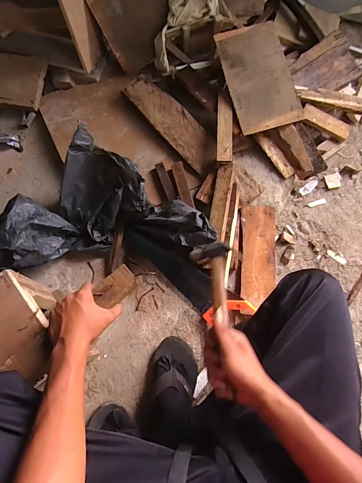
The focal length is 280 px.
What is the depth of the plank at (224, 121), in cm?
84.4
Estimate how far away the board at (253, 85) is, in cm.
86.5
